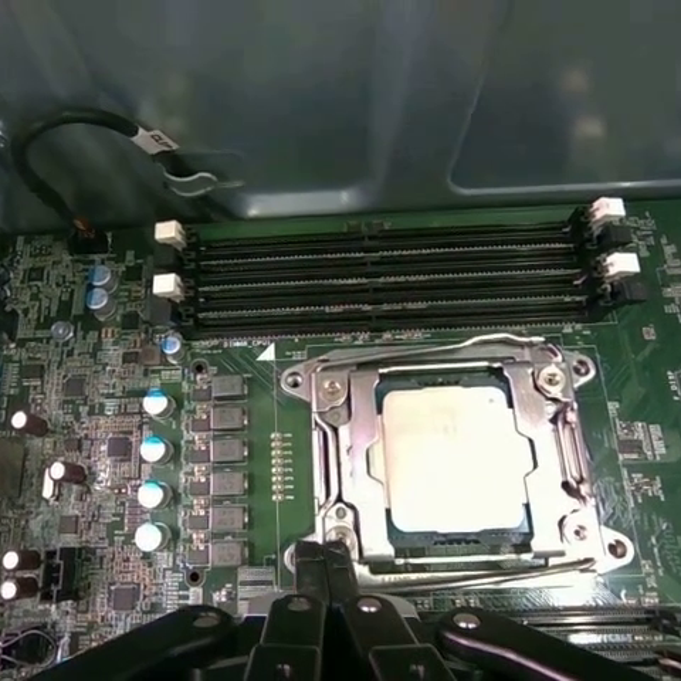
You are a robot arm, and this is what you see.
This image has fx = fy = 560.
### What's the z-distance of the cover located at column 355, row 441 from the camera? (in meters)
Approximately 0.173 meters.

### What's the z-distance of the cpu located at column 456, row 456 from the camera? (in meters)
Approximately 0.169 meters.

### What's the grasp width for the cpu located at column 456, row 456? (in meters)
Approximately 0.045 meters.

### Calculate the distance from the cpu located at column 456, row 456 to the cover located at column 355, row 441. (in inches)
Approximately 1.2 inches.

